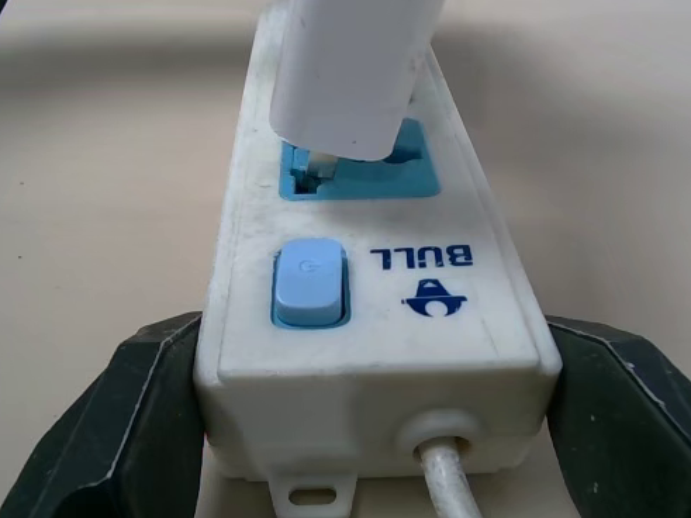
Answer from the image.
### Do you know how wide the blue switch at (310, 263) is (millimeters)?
Maybe 10 millimeters.

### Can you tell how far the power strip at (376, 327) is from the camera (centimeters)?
Somewhere near 8 centimeters.

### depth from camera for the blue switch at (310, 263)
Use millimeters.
It's about 88 millimeters away.

